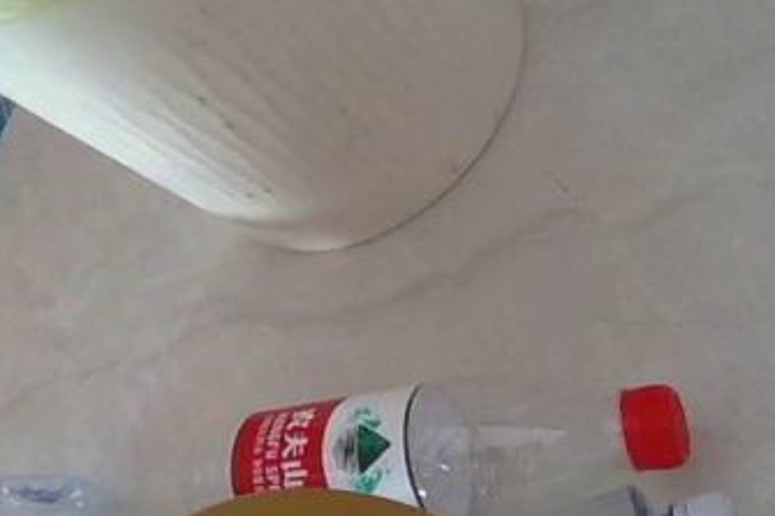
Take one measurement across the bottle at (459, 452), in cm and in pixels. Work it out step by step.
Real span ≈ 19.3 cm
Edges: (232, 452), (688, 452)
Span in the image = 688 - 232 = 456 px
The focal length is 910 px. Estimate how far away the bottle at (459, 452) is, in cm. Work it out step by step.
Distance = focal length × real span / span in the image = 910 × 19.3 / 456 = 38.5 cm
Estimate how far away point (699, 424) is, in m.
0.370
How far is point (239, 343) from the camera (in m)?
0.529
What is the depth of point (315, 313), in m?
0.506
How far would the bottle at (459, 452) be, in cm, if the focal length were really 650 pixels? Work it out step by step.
Distance = focal length × real span / span in the image = 650 × 19.3 / 456 = 27.5 cm
